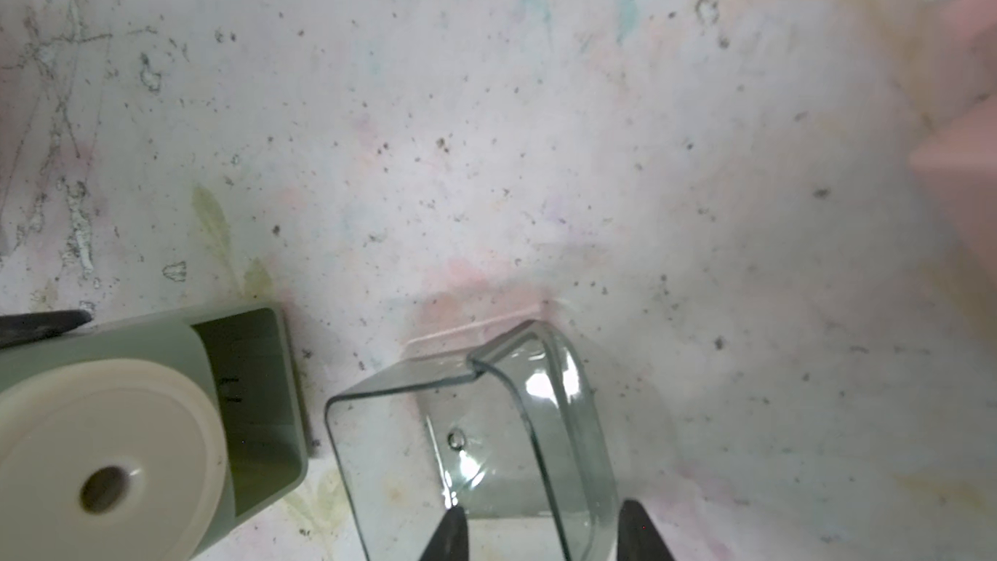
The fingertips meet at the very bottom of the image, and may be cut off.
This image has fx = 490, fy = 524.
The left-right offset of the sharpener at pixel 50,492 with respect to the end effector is 10 cm to the left.
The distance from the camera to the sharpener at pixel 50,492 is 10 cm.
